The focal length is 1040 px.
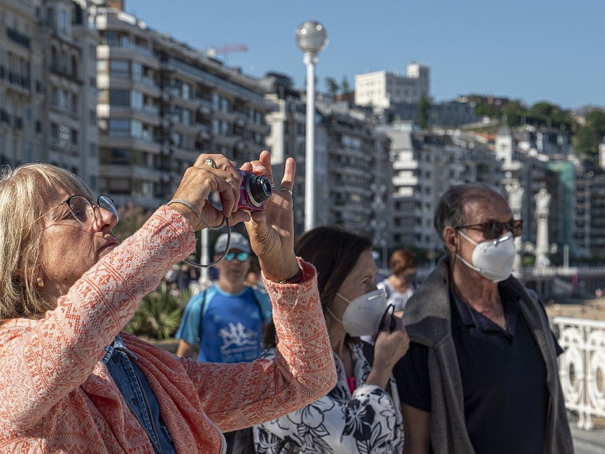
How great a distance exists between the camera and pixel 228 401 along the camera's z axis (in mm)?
2562

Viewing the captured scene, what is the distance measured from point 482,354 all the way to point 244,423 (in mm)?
1483

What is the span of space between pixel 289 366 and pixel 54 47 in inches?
2401

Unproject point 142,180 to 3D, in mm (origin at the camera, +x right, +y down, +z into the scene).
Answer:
(-11043, -3223, 71889)

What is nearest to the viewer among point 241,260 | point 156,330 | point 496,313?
point 496,313

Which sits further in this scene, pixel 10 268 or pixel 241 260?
pixel 241 260

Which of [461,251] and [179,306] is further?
[179,306]

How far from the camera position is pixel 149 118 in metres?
73.3

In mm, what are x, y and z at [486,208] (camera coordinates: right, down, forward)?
(759, -76, 4254)

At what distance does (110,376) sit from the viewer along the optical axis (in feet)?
7.10

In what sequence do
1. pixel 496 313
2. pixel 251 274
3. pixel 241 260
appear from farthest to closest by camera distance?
pixel 251 274
pixel 241 260
pixel 496 313

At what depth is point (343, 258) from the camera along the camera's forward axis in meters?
3.67

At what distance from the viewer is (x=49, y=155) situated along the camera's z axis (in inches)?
2322

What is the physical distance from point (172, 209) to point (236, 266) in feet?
15.2

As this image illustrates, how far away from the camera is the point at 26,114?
190 feet

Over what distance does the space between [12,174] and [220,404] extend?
29.5 inches

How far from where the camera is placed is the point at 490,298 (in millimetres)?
4155

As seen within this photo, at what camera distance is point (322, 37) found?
1319 centimetres

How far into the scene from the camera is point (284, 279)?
96.2 inches

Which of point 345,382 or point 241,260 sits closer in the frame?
point 345,382

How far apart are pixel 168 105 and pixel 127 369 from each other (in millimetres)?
75080

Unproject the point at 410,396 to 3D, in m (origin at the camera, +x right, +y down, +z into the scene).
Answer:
(0.40, 0.62, 3.78)

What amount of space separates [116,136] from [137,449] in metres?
70.2
